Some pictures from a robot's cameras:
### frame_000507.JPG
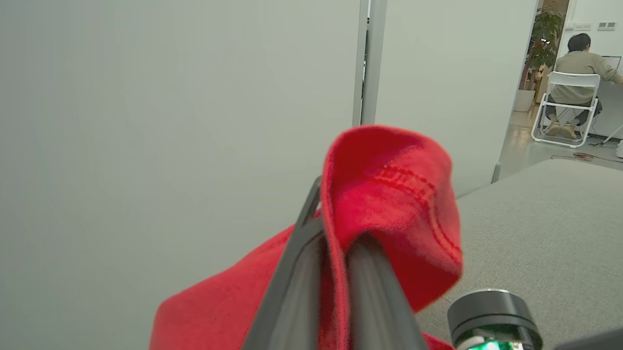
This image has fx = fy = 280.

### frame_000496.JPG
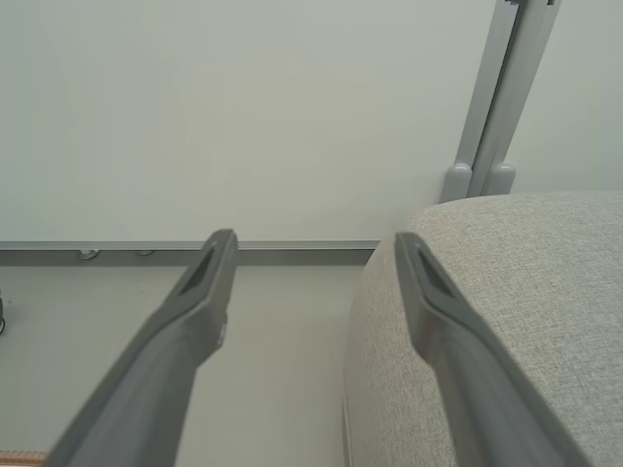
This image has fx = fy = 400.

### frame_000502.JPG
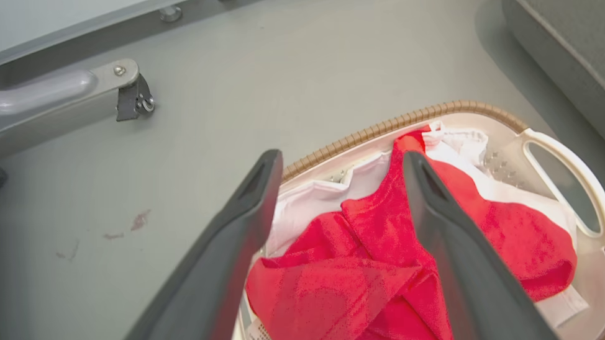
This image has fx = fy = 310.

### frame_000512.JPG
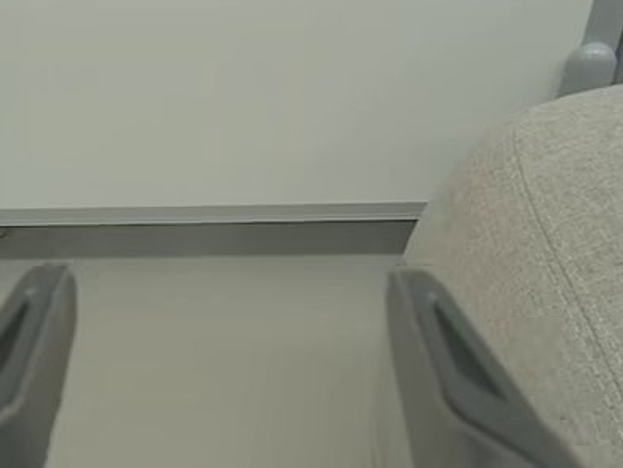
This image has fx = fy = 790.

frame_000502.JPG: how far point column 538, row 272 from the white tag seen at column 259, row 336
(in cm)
21.8 cm
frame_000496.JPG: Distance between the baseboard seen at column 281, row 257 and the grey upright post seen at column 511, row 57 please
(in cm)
50.9 cm
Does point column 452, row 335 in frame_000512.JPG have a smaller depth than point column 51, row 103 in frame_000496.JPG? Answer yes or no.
yes
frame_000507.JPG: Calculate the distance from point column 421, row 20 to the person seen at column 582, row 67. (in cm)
282.0 cm
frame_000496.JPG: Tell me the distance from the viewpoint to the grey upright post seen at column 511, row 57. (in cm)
52.6 cm
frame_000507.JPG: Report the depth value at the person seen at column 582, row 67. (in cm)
238.3 cm
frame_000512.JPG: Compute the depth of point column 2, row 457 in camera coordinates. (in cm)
7.9 cm
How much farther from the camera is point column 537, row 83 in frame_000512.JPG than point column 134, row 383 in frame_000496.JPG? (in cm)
61.9 cm
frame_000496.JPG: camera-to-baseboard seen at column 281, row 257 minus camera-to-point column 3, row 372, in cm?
20.9 cm
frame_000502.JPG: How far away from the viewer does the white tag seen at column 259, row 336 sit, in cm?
23.0 cm
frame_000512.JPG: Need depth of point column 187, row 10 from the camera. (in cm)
61.2 cm
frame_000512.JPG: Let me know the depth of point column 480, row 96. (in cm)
68.9 cm
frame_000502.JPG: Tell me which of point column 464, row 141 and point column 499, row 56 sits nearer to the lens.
point column 464, row 141
